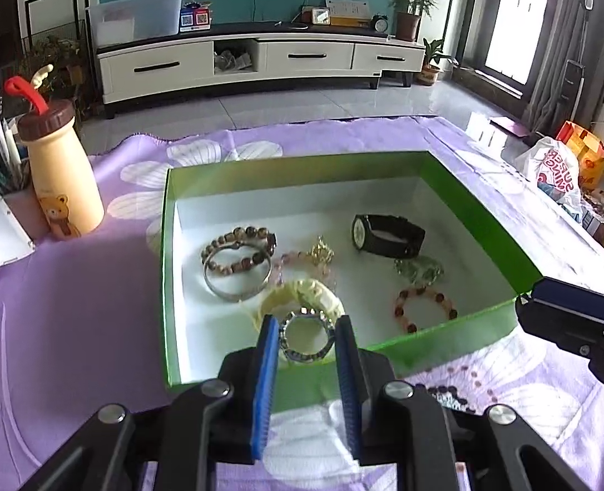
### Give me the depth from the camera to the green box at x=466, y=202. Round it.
Approx. 0.30 metres.

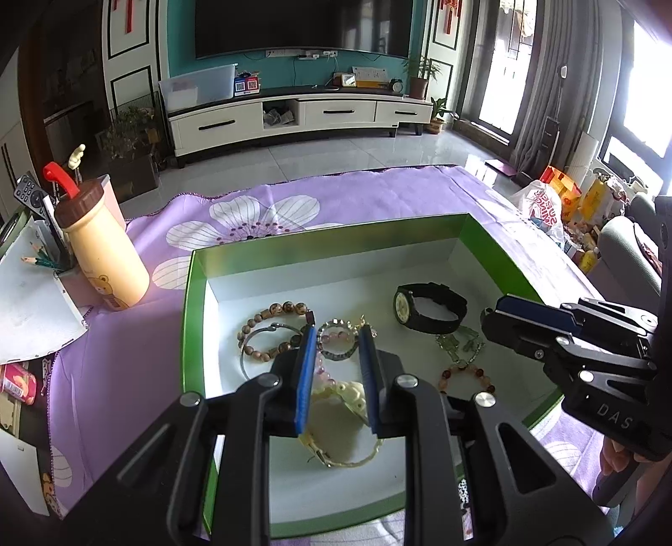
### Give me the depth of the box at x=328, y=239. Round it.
Approx. 0.22 metres.

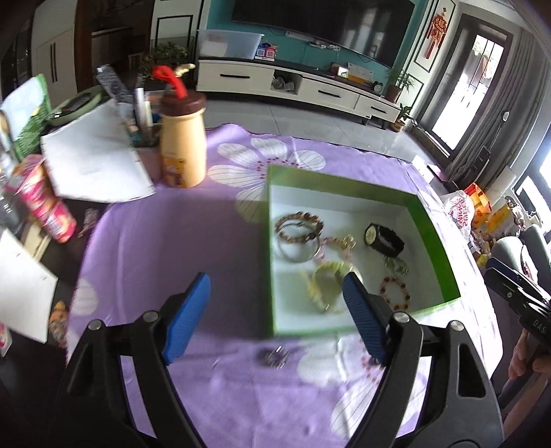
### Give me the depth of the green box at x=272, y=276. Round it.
Approx. 0.17 metres.

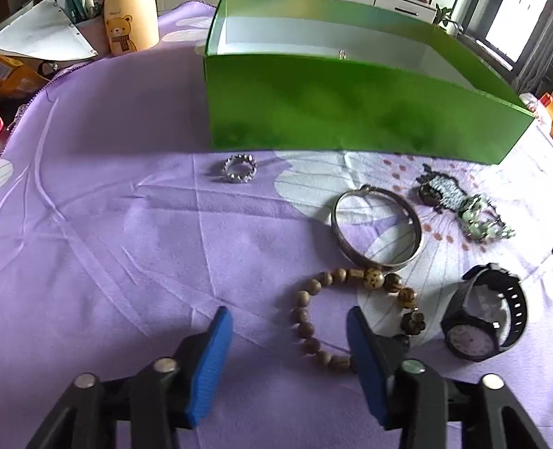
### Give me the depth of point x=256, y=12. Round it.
Approx. 0.26 metres.

